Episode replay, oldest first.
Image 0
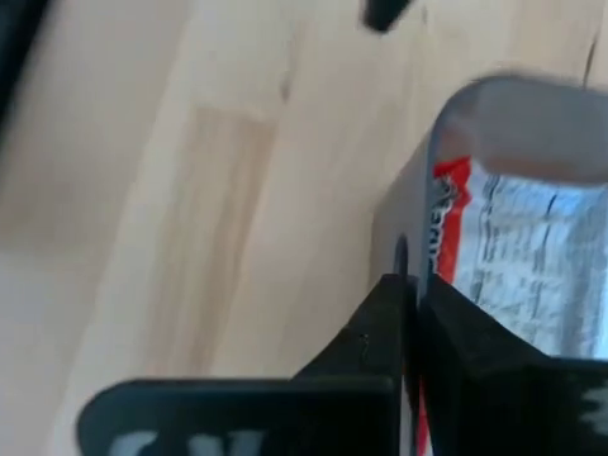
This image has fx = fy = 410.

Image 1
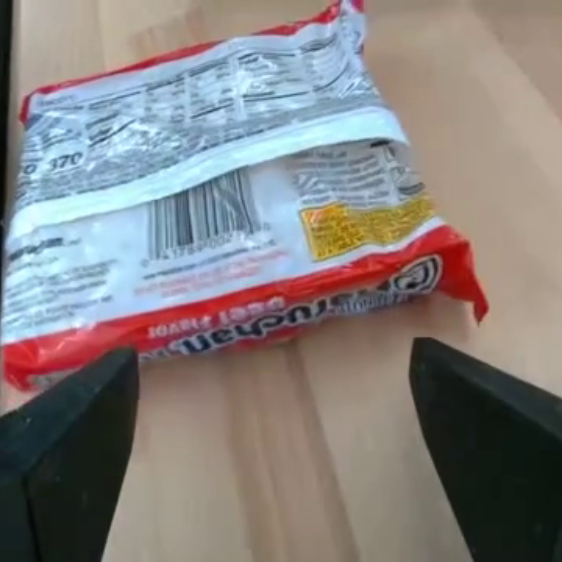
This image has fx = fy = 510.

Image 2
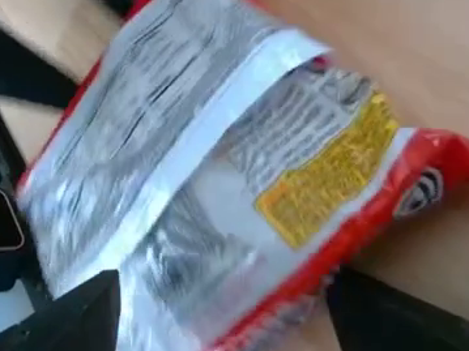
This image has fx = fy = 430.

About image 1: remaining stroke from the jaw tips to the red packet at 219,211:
1.2 inches
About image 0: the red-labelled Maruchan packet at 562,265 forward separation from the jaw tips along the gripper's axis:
1.4 inches
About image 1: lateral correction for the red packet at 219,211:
left
